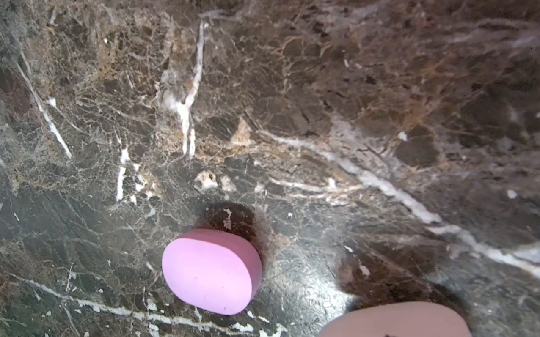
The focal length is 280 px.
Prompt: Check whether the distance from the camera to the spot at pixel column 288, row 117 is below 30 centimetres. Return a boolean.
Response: True

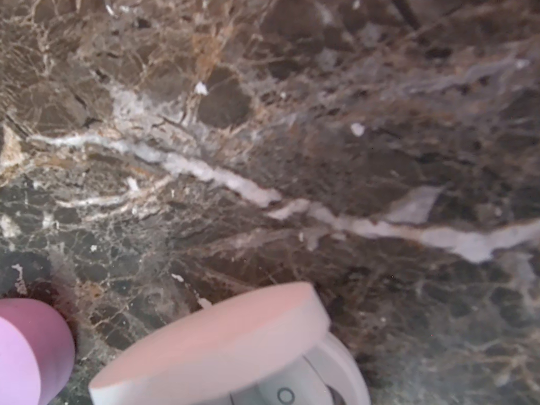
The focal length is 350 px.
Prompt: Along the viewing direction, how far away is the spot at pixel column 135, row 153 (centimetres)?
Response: 11.3 centimetres.

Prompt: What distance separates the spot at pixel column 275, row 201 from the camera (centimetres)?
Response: 11.0 centimetres.

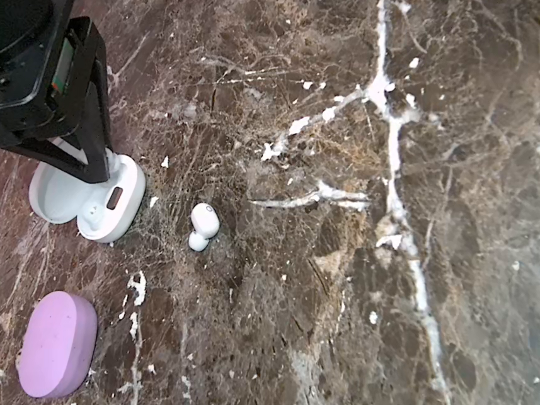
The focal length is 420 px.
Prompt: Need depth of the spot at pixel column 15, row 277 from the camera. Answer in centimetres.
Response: 31.8 centimetres.

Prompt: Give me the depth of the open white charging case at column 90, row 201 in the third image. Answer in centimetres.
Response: 29.0 centimetres.

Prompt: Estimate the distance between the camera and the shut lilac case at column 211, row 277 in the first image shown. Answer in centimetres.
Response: 15.1 centimetres.

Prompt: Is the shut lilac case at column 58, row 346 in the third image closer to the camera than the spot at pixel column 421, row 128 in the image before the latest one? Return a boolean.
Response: False

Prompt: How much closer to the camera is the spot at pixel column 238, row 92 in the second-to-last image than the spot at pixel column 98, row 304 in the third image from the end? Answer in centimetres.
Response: 11.7 centimetres.

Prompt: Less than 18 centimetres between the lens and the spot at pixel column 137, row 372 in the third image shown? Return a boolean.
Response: False

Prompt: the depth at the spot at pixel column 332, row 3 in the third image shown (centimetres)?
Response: 30.0 centimetres.

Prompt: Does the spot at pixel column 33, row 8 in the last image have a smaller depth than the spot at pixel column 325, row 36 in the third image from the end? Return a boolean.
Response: False

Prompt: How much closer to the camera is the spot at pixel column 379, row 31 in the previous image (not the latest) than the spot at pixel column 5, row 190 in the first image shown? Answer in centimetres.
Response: 14.1 centimetres.

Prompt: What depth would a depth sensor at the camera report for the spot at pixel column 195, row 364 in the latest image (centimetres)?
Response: 24.3 centimetres.

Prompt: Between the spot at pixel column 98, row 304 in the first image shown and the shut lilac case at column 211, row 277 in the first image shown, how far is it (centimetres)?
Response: 15.0 centimetres.

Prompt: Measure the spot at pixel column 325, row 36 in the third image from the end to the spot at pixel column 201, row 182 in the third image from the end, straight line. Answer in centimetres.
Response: 10.0 centimetres.

